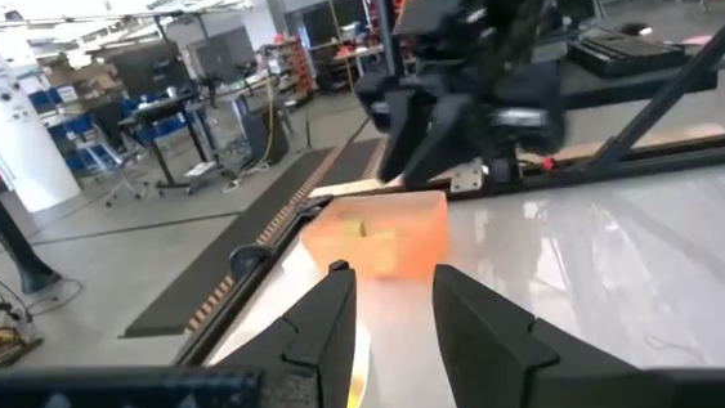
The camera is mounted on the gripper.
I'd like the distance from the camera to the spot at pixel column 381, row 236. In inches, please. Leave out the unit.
21.5
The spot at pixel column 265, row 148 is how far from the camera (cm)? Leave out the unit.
480.9
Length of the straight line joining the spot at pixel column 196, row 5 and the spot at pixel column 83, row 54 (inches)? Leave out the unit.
57.9
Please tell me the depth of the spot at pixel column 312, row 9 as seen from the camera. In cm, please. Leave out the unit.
533.0
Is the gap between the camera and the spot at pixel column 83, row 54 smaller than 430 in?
yes
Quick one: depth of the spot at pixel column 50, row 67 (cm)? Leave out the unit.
473.6
